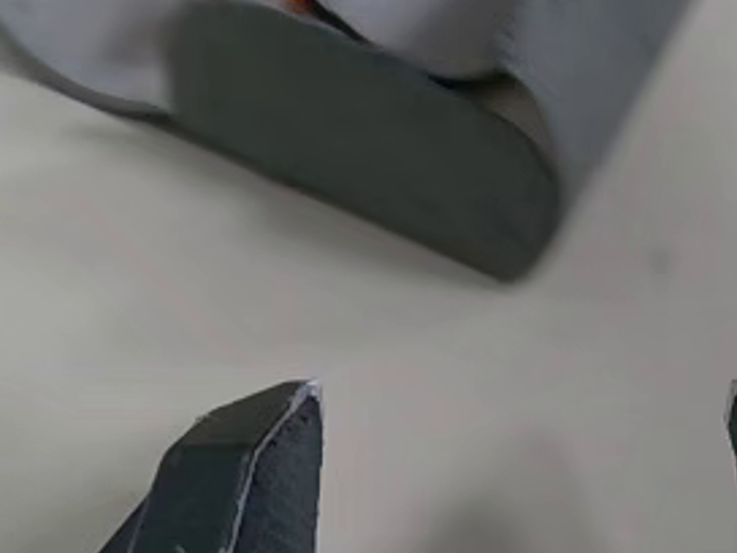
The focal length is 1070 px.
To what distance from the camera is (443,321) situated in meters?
0.143

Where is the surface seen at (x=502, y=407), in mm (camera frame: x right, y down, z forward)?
(17, 17, 134)

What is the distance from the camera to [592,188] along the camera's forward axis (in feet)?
0.520

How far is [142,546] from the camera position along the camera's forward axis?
71 millimetres

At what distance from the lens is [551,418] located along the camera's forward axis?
133 mm

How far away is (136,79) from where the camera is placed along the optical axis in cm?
16.4

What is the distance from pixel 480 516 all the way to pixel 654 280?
0.150 ft

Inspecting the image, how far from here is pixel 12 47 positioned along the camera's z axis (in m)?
0.163

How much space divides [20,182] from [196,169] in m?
0.024

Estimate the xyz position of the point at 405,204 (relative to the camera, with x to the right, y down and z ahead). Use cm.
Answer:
(0.5, -1.0, 14.8)

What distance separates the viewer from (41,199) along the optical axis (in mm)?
150

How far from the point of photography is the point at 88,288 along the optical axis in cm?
14.2

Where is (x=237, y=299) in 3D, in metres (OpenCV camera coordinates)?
(-0.017, 0.003, 0.143)

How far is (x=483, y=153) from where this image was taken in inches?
5.22
